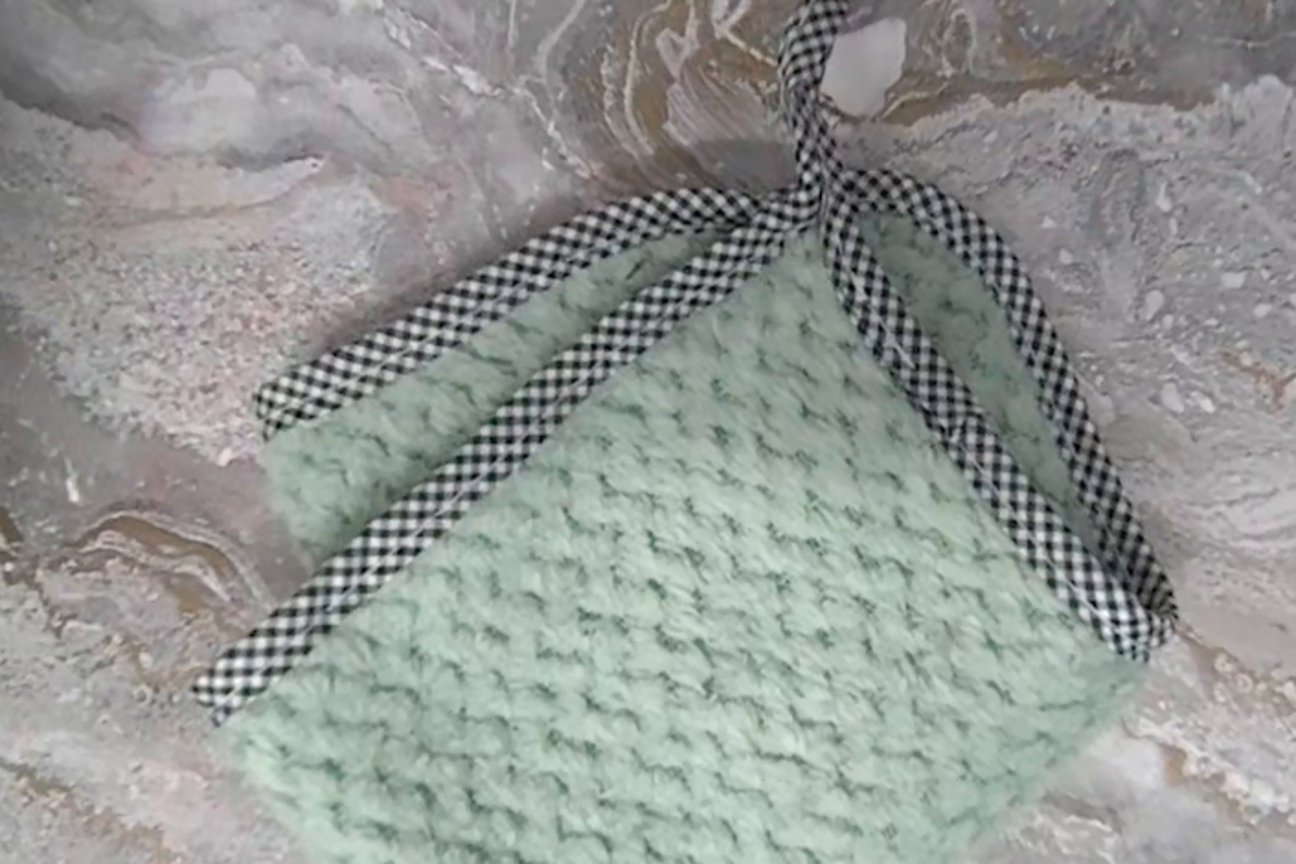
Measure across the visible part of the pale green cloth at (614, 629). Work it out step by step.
Actual span ≈ 15.6 cm
Edges: (309, 851), (1047, 315)
Span in the image = √((1047 - 309)² + (851 - 315)²) = 912 px
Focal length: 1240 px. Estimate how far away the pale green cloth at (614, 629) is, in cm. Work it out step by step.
Depth = focal length · actual span / span in the image = 1240 · 15.6 / 912 = 21.2 cm
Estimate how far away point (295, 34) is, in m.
0.246
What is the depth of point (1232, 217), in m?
0.234
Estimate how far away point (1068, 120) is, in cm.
23.7
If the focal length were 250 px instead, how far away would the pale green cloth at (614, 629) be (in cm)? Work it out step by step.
Depth = focal length · actual span / span in the image = 250 · 15.6 / 912 = 4.3 cm
